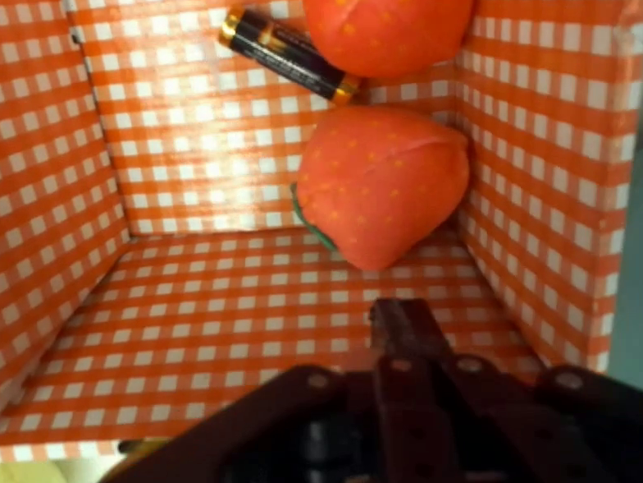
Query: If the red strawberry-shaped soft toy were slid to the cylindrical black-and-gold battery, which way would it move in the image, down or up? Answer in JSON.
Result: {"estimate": "up"}
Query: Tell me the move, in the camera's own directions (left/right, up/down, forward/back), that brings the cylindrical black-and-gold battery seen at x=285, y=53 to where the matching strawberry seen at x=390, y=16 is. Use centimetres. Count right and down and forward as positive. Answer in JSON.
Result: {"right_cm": 3.1, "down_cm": -0.1, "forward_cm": -2.8}
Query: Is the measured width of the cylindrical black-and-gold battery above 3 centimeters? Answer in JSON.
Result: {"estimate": false}
